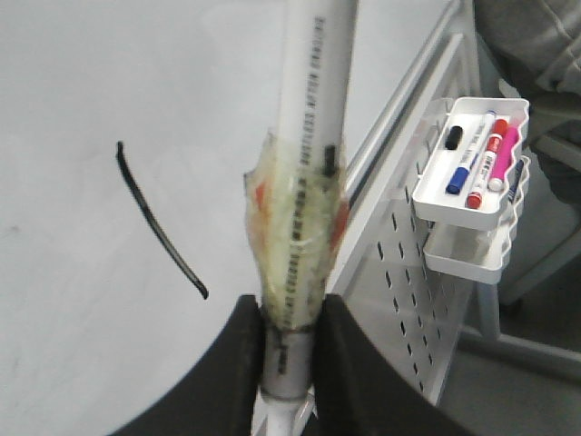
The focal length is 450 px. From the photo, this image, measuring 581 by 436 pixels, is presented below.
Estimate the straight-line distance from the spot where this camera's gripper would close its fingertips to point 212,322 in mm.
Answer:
122

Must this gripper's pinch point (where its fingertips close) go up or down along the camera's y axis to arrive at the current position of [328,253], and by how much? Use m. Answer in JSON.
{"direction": "up", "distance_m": 0.021}

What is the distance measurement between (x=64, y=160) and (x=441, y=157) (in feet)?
1.50

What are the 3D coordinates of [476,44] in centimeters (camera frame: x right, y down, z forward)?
(23.6, -19.8, 57.5)

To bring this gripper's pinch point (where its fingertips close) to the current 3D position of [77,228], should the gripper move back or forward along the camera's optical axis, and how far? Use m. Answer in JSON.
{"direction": "forward", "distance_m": 0.047}

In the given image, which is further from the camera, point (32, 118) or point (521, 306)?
point (521, 306)

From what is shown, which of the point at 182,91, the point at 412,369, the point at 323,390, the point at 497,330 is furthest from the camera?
the point at 497,330

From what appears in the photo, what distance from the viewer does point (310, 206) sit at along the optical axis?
0.310 feet

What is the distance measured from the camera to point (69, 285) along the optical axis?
0.16 metres

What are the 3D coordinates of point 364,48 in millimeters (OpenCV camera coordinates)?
(56, -115, 343)

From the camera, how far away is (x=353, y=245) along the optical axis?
350 mm

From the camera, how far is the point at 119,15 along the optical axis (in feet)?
0.56

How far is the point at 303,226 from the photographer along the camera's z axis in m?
0.10

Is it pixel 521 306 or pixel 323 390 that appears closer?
pixel 323 390

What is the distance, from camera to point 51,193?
0.506ft

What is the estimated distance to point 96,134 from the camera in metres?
0.17

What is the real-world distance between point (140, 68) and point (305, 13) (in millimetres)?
116

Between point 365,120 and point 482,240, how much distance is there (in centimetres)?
26.0

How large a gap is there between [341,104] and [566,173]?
0.79 meters

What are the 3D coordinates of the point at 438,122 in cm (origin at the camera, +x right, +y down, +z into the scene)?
(17.7, -9.3, 53.7)

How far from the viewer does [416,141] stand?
1.506ft

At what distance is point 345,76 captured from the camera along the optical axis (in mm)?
89

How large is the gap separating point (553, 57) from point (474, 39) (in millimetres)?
94

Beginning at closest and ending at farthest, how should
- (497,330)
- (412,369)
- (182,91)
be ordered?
1. (182,91)
2. (412,369)
3. (497,330)

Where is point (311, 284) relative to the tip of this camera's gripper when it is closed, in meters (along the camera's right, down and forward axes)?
(0.005, -0.014, -0.015)

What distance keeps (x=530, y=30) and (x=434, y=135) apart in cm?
16.6

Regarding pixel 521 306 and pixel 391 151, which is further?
pixel 521 306
